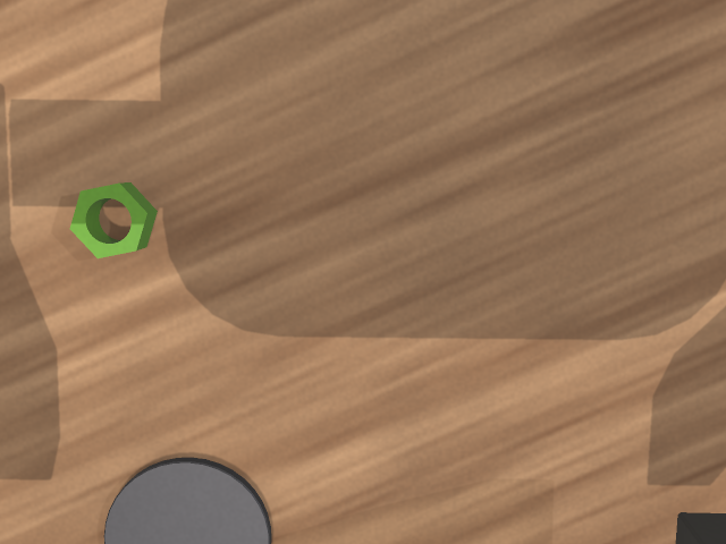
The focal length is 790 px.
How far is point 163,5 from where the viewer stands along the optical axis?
0.366 feet

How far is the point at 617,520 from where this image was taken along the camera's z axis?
4.70 inches

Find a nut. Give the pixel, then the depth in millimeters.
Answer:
(92, 226), 113 millimeters

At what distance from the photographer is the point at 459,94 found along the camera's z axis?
112mm

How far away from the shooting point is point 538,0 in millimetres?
110

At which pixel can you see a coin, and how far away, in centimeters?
(187, 507), 11.9 centimeters

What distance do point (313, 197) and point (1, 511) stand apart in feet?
0.22

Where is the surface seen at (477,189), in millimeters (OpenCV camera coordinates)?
(17, -12, 114)

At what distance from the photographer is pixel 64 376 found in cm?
11.9

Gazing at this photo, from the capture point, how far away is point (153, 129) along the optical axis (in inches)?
4.49

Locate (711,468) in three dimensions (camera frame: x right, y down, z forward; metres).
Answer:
(0.053, 0.030, 0.118)

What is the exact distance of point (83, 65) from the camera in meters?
0.11

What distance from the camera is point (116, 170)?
11.5 cm

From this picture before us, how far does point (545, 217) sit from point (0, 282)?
0.264 feet

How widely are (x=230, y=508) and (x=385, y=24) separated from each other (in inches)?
2.93
